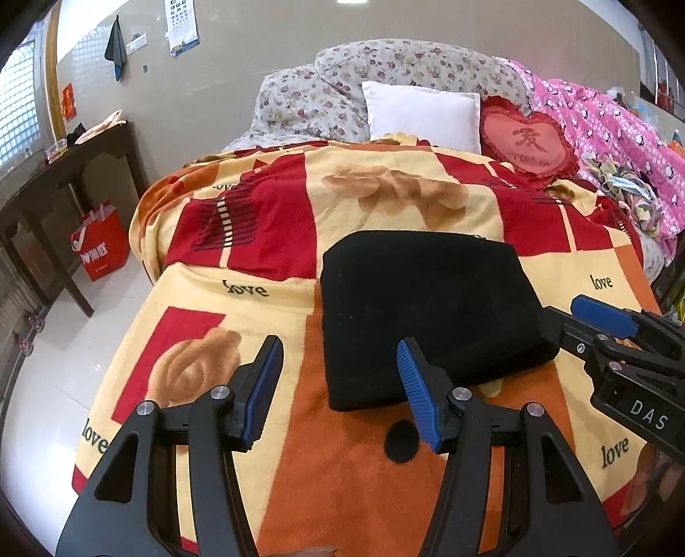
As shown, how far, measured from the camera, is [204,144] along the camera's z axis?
3.752 feet

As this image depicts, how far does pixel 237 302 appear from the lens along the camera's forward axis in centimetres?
27.3

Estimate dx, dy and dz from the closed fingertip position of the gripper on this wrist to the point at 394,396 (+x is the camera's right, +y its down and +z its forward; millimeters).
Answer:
(35, 38, 23)

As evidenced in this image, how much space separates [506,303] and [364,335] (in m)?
0.128

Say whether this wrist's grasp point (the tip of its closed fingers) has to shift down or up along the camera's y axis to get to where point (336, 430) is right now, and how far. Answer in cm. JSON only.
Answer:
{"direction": "down", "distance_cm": 7.8}

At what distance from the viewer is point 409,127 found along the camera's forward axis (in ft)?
2.203

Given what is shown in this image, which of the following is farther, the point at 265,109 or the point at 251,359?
the point at 265,109

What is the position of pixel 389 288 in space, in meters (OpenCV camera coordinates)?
(0.040, 0.007, 0.206)

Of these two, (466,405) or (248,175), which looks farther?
(248,175)

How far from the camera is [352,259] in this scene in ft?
0.732

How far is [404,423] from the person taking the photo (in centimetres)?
17.5

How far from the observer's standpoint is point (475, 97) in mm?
670

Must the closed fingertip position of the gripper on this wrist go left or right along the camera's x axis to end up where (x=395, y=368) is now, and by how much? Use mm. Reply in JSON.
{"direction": "right", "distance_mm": 38}

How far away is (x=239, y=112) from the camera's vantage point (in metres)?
1.034

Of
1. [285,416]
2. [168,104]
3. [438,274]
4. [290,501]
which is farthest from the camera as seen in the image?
[168,104]

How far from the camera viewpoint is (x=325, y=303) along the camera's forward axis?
207mm

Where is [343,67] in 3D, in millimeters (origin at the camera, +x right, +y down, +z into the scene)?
(16, -744, 705)

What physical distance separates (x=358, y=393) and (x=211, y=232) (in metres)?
0.308

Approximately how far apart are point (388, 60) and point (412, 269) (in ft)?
2.940

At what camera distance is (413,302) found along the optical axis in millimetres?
199

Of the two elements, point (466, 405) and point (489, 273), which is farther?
point (489, 273)

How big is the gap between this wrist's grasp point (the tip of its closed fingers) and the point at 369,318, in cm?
6.5

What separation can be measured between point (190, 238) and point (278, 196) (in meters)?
0.154

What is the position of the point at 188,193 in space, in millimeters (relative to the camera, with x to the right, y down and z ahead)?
(-296, -170, 441)

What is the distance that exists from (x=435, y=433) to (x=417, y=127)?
80.9 centimetres

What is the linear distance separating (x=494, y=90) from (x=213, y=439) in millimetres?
1154

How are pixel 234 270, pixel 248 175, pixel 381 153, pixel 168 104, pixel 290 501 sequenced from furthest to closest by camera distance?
pixel 168 104 → pixel 248 175 → pixel 381 153 → pixel 234 270 → pixel 290 501
